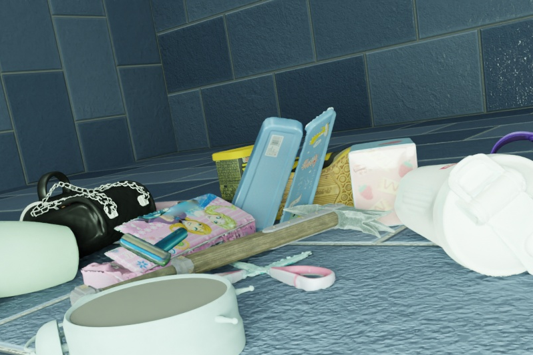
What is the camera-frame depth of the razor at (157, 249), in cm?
54.8
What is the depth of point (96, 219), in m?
0.772
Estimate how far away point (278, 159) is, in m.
0.807
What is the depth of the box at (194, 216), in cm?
67.9
